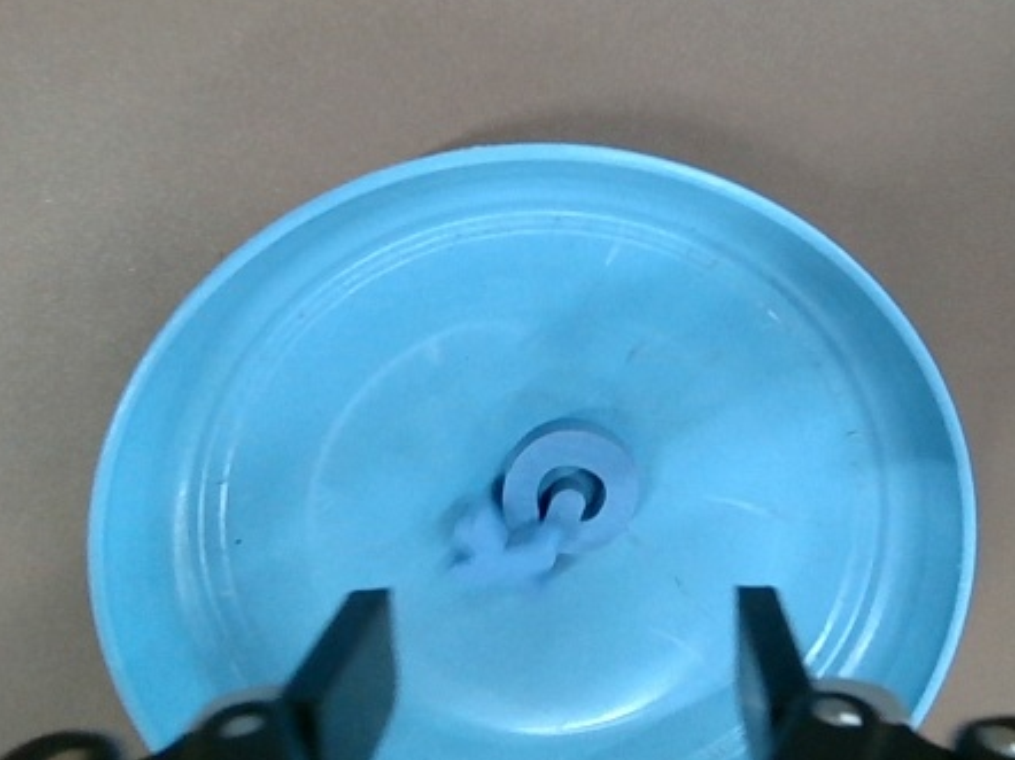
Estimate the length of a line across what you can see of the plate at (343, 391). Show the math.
True span ≈ 19.1 cm
Opposite edges: (95, 497), (972, 497)
Apparent span = 972 - 95 = 877 px
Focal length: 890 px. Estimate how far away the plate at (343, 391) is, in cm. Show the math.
Depth = focal length * true span / apparent span = 890 * 19.1 / 877 = 19.4 cm
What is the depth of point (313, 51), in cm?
19.3
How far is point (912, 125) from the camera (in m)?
0.208
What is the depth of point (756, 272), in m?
0.198
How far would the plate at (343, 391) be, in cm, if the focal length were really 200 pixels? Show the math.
Depth = focal length * true span / apparent span = 200 * 19.1 / 877 = 4.4 cm
